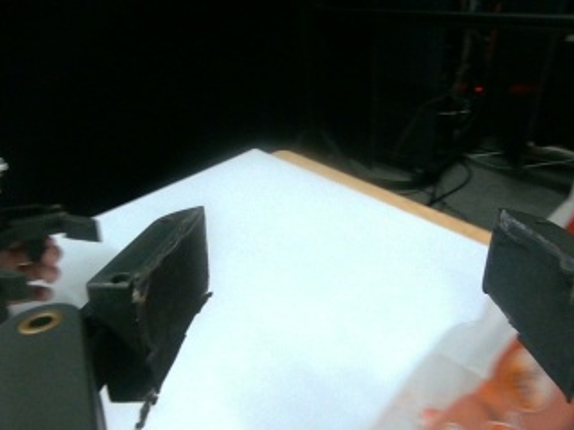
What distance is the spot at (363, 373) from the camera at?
36.0 cm

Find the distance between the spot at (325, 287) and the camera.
45.8 cm

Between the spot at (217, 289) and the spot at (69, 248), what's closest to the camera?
The spot at (217, 289)

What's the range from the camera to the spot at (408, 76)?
158.3 cm

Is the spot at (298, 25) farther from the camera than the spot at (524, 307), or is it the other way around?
The spot at (298, 25)

